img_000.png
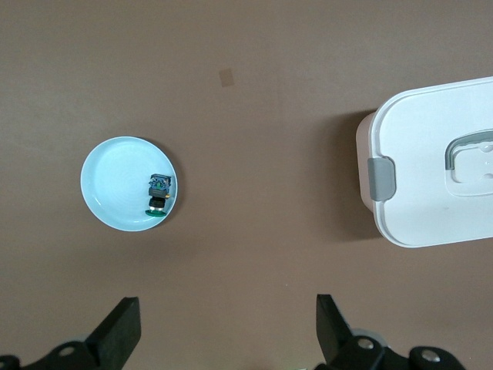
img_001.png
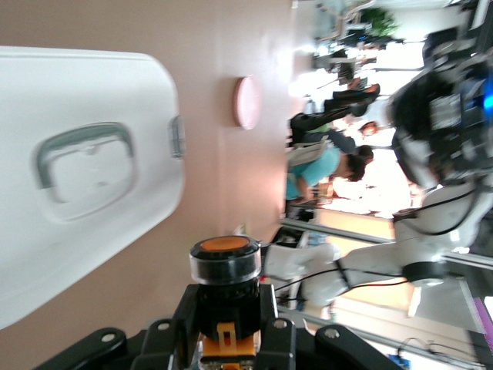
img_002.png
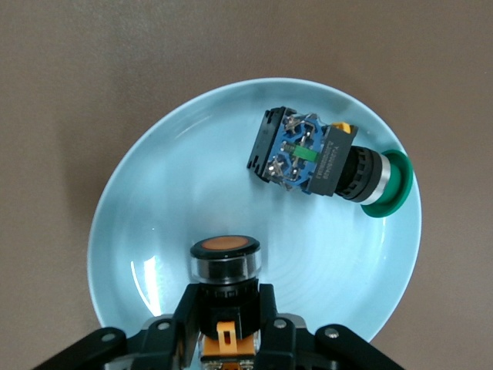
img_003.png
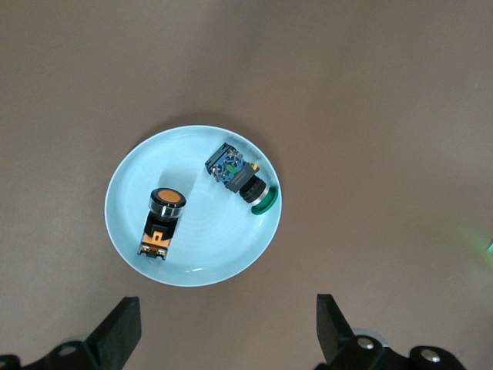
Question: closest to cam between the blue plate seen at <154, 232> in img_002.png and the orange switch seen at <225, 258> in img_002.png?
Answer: orange switch

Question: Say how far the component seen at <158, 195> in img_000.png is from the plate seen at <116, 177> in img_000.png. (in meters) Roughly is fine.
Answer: 0.10

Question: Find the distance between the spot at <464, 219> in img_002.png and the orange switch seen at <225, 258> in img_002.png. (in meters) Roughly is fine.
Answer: 0.18

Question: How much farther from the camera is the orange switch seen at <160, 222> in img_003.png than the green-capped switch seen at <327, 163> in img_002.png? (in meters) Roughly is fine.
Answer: 0.15

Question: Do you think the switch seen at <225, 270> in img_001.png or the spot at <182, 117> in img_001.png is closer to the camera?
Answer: switch seen at <225, 270> in img_001.png

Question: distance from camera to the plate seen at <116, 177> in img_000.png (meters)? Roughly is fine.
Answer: 0.59

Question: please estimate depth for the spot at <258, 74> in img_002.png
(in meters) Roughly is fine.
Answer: 0.15

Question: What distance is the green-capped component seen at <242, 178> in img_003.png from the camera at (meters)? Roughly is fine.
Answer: 0.30

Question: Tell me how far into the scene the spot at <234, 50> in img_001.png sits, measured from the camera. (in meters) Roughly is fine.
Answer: 0.92

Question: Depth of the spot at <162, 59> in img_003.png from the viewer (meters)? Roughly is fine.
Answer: 0.28

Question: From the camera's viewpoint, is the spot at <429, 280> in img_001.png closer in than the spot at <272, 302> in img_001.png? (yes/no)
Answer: no

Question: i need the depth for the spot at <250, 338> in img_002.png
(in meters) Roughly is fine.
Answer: 0.14

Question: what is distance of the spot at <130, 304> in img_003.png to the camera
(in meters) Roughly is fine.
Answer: 0.14

